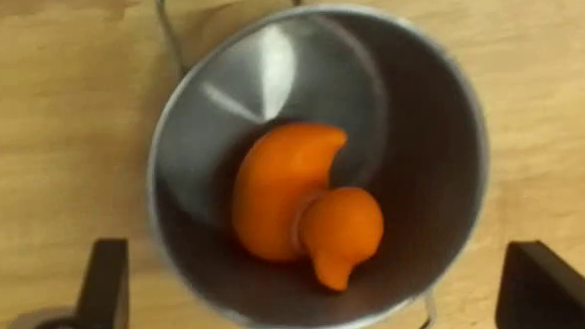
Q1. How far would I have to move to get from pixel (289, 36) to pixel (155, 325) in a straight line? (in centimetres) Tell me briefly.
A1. approx 12.1 cm

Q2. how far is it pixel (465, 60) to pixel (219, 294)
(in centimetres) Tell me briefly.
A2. Roughly 12.4 cm in a straight line.

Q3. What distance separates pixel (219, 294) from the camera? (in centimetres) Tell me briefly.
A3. The depth is 22.6 cm.

